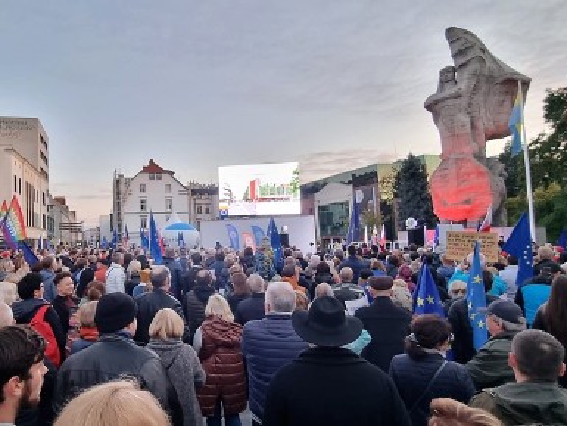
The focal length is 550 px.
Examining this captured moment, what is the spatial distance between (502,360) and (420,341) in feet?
2.21

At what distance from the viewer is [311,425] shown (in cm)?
311

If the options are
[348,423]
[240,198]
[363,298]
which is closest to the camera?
[348,423]

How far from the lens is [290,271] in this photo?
30.8ft

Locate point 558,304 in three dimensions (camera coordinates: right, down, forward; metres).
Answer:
(2.23, 0.75, 4.81)

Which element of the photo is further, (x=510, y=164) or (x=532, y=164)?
(x=510, y=164)

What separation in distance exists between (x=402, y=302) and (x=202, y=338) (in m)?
2.46

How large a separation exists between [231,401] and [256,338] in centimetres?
95

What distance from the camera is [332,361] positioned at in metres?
3.18

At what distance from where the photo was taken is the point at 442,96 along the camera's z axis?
33318 millimetres

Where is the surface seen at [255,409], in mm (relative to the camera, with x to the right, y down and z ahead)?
(-259, 1761, 4919)

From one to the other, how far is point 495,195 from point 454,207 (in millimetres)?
2223

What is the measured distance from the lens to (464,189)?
3263 cm

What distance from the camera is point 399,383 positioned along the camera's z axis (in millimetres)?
3909

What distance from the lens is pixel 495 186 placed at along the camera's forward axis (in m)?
32.6

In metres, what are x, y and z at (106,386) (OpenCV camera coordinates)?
(-0.47, 0.47, 1.41)

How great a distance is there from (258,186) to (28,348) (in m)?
56.1

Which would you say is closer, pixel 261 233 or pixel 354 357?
pixel 354 357

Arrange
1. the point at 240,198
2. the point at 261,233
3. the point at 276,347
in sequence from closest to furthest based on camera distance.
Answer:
the point at 276,347
the point at 261,233
the point at 240,198

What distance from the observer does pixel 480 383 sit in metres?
4.09

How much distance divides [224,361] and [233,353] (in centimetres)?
12

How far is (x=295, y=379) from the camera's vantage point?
319 centimetres

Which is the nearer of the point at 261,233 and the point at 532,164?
the point at 261,233
